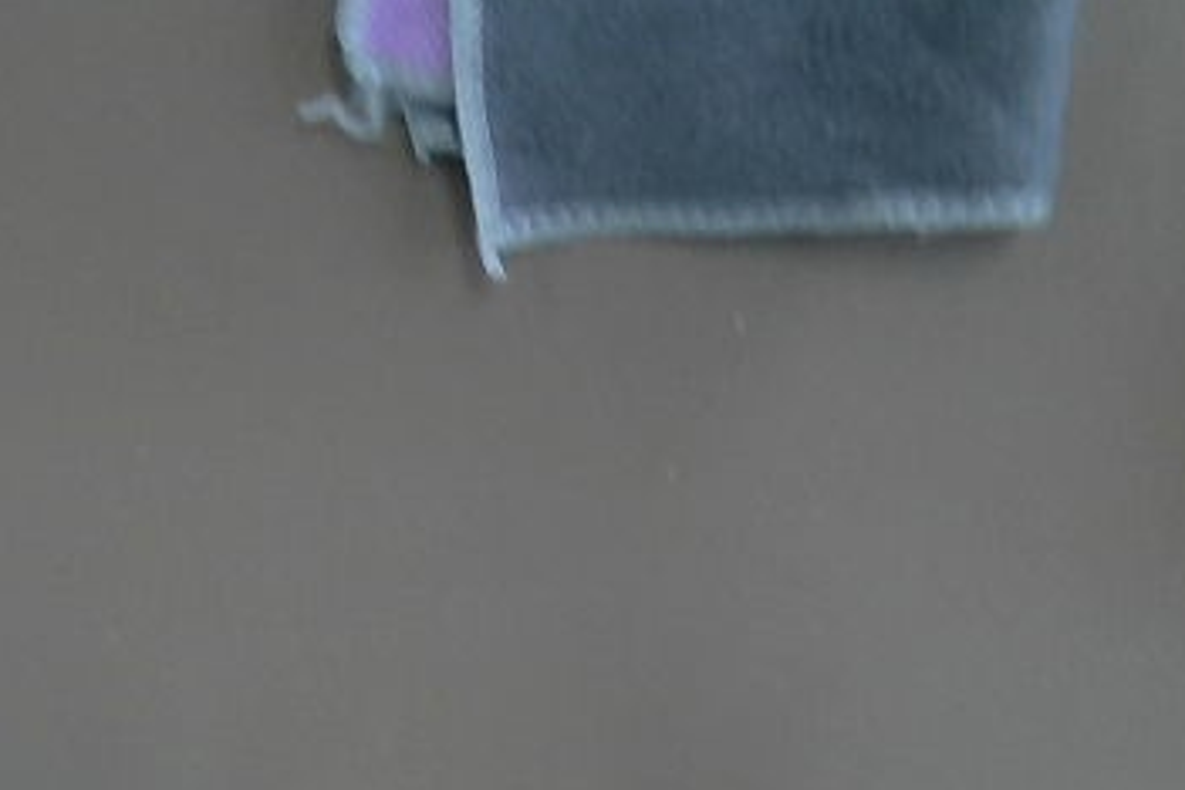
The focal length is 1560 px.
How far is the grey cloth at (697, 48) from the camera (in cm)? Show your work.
Physical size ≈ 10.8 cm
Edge pixels: (454, 48), (1068, 48)
Size in pixels = 1068 − 454 = 614 px
Depth = focal length × physical size ÷ size in pixels = 1560 × 10.8 ÷ 614 = 27.4 cm
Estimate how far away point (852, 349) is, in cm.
29.7
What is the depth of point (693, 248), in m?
0.295
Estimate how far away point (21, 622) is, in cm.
33.1
